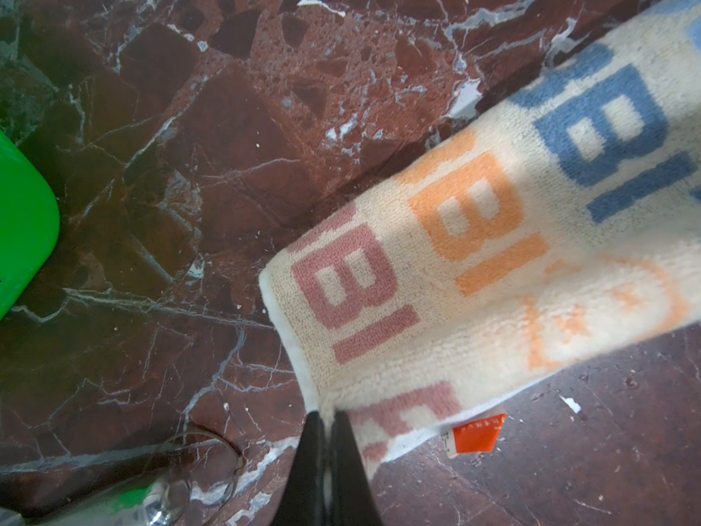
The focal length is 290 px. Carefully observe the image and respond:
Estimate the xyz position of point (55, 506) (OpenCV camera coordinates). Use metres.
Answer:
(-0.200, 0.154, 0.188)

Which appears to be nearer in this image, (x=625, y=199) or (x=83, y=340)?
(x=625, y=199)

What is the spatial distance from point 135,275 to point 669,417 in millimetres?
303

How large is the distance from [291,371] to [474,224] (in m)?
0.123

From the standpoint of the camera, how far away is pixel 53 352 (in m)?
0.181

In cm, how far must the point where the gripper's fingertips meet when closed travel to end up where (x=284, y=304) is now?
6.4

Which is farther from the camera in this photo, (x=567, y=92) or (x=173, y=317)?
(x=173, y=317)

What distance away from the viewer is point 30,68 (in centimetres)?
16.9

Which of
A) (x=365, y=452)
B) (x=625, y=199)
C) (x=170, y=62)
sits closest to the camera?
(x=365, y=452)

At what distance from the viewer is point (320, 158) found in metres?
0.163

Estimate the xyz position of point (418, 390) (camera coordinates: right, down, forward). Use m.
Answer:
(0.020, 0.036, 0.092)

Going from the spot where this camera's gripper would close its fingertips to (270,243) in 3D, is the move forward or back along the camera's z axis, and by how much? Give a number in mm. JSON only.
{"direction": "forward", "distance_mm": 74}

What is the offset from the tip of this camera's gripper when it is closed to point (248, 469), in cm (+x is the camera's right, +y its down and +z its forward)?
(-5.6, 6.8, 8.3)

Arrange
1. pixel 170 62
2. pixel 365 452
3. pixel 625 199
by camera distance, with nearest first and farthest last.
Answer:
pixel 365 452 < pixel 625 199 < pixel 170 62

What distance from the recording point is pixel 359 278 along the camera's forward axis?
0.465 ft

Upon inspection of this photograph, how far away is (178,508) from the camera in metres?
0.150

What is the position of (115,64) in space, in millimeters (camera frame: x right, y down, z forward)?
(-141, -111, 166)

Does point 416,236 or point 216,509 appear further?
point 216,509

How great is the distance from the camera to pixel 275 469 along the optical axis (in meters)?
0.176

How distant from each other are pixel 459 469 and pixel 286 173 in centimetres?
18.3

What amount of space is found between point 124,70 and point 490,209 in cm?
21.7

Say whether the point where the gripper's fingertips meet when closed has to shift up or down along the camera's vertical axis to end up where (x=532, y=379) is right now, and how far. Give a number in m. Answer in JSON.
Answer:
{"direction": "up", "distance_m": 0.017}

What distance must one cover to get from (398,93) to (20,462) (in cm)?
32.9

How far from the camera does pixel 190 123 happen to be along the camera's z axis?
166 millimetres

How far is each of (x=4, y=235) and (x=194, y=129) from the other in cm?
10.5

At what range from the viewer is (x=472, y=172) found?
0.140 metres

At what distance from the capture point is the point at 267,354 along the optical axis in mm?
172
